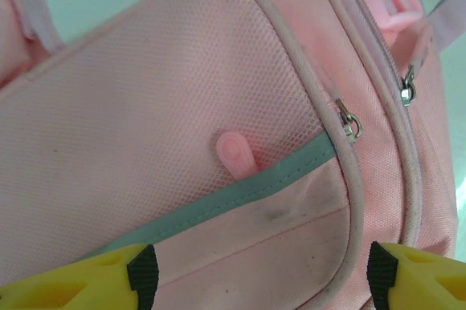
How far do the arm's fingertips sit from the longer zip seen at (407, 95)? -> around 9 centimeters
